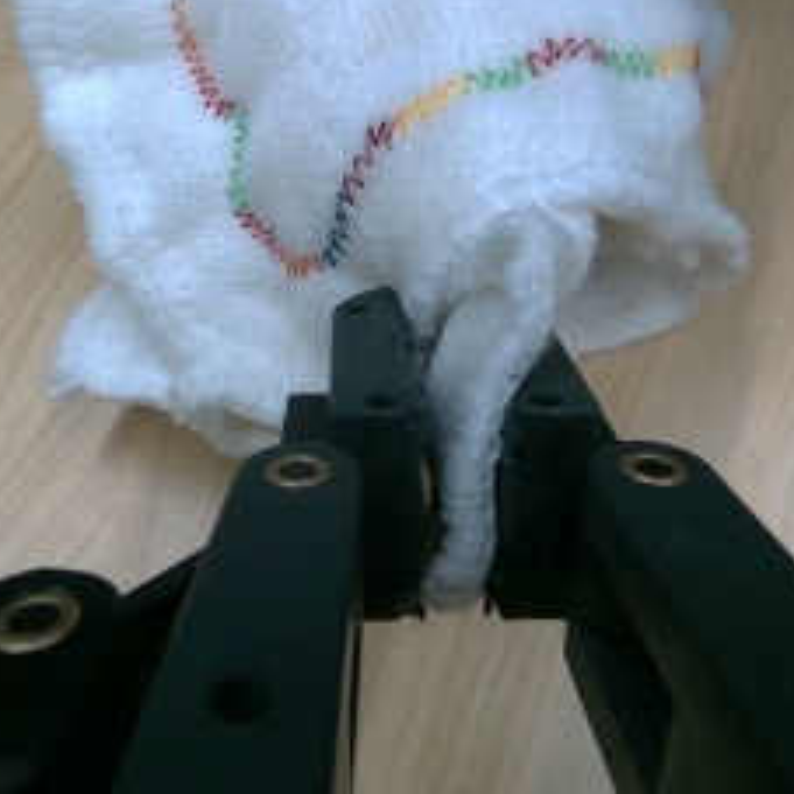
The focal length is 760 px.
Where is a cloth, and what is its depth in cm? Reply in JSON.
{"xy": [407, 120], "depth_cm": 9.5}
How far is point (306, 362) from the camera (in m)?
0.117
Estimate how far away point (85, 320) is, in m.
0.140
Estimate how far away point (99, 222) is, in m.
0.118
